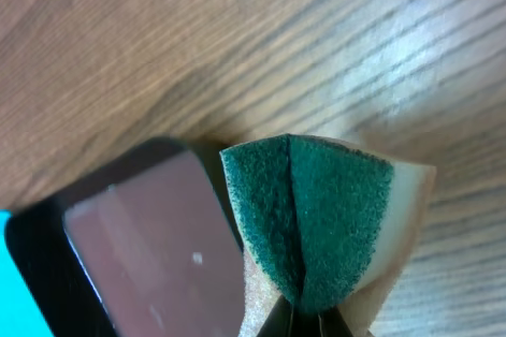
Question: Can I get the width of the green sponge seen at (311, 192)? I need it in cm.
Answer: Something like 4.1 centimeters.

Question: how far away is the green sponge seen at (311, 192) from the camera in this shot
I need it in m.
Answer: The depth is 0.086 meters.

